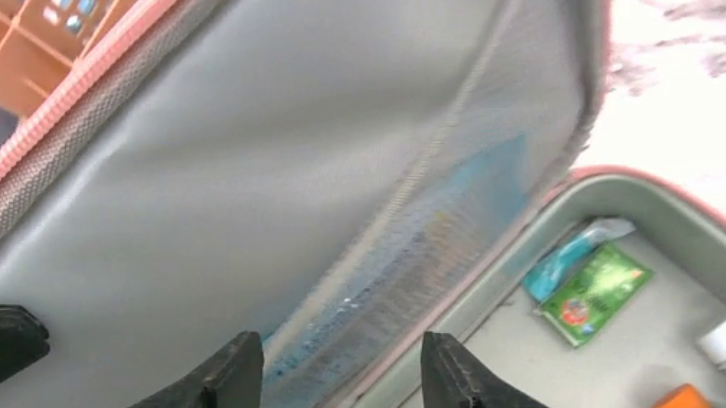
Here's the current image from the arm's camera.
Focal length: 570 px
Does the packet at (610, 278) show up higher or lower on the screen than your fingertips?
higher
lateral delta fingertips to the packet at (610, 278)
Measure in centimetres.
14.9 centimetres to the right
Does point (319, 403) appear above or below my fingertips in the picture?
below
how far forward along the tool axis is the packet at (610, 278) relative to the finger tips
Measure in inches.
4.8 inches
